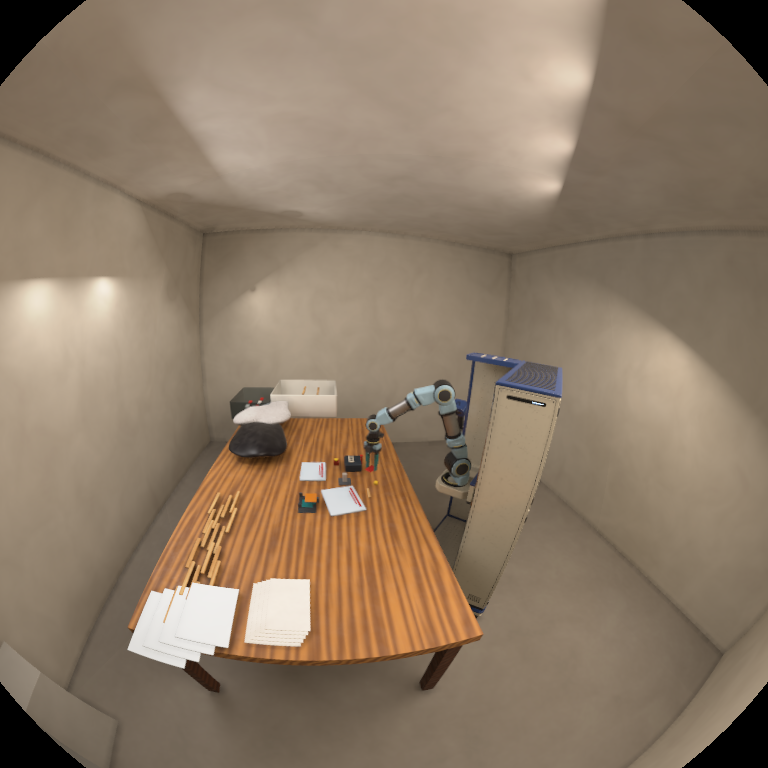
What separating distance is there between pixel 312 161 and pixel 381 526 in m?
2.02

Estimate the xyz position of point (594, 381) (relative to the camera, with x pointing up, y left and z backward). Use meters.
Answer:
(0.023, -1.925, -2.201)

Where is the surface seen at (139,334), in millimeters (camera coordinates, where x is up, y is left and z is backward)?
(396, 1956, -1749)

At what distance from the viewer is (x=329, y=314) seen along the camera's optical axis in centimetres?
321.6

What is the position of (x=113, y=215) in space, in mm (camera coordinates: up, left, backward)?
(1141, 1831, -1132)

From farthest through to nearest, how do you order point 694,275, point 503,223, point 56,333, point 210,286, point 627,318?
point 210,286
point 503,223
point 627,318
point 694,275
point 56,333

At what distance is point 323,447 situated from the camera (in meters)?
1.96

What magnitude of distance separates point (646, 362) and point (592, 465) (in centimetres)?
106.9

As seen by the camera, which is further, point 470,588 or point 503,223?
point 503,223

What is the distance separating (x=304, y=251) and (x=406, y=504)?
2806 millimetres

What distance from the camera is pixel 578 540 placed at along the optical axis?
189.2 centimetres

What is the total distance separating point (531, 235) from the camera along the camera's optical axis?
7.930 feet

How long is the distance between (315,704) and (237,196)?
327.9 cm

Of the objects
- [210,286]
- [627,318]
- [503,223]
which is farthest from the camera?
[210,286]

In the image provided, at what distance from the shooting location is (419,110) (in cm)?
84.8

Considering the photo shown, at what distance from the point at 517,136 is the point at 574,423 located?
2507 millimetres

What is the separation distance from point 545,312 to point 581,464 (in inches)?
65.91

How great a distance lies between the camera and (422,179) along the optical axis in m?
1.59

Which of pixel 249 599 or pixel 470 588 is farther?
pixel 470 588

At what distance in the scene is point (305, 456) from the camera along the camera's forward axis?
181.2 centimetres

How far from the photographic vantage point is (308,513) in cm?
127.6

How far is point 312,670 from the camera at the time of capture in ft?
3.15

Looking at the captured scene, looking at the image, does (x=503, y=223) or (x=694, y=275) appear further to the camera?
(x=503, y=223)
